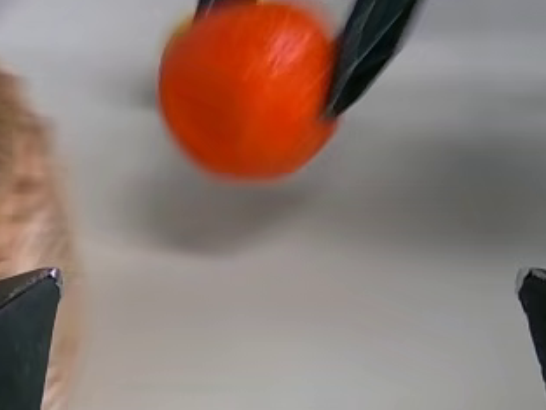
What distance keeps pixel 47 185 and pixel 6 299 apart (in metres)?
0.15

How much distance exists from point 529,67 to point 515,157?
0.293ft

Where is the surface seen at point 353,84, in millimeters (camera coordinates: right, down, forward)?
(30, -46, 270)

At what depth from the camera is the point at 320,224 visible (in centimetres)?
32.1

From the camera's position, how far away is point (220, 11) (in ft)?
0.90

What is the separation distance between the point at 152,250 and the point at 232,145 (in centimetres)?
7.2

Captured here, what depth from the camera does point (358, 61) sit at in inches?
10.39

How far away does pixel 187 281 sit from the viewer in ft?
0.98

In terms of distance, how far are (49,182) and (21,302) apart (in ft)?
0.49

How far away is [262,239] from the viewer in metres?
0.32

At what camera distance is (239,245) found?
313 millimetres

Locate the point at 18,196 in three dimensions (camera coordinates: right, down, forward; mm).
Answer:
(-77, -3, 205)

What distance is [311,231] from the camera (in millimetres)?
318

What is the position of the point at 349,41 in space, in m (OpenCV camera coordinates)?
(0.028, -0.061, 0.264)

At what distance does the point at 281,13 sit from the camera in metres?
0.26

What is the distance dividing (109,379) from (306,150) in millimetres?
121

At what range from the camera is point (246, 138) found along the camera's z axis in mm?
268

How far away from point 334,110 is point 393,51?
0.03m
